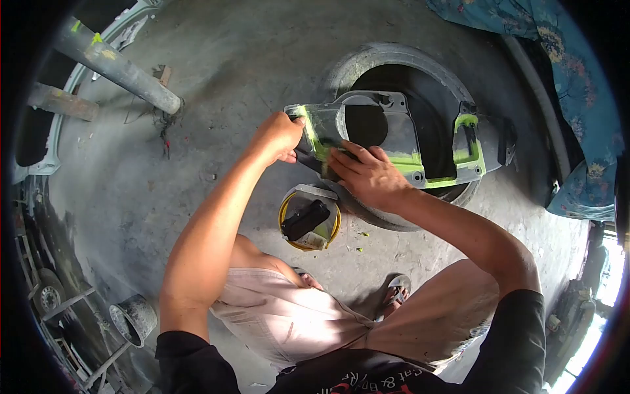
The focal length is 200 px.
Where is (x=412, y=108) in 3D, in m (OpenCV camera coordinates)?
(0.341, -0.348, 0.642)

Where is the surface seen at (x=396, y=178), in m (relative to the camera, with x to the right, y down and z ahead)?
(0.138, -0.041, 0.352)

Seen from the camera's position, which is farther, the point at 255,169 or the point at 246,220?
the point at 246,220

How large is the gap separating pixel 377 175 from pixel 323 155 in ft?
0.395

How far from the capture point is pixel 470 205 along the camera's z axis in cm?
68.0

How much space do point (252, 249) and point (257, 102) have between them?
1.682 feet

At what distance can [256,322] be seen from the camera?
269mm

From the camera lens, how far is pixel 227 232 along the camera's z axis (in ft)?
0.776

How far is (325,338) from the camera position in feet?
1.108

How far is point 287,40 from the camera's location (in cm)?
60.1

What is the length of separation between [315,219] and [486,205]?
818 mm

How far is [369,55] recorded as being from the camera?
426 millimetres

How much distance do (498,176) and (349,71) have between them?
2.840 ft

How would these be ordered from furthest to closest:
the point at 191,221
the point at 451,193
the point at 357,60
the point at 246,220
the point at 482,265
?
1. the point at 246,220
2. the point at 451,193
3. the point at 357,60
4. the point at 482,265
5. the point at 191,221

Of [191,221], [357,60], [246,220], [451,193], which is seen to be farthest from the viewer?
[246,220]

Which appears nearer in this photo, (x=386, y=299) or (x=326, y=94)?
(x=326, y=94)

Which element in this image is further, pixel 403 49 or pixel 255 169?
pixel 403 49

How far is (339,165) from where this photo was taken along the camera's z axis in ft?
1.268

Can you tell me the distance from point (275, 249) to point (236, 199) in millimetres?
426

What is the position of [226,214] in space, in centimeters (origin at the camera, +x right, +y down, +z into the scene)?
(-11.9, 1.6, 23.4)

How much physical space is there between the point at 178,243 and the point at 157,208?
1.930 ft

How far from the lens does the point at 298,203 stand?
1.528ft

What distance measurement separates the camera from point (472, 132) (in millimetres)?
450
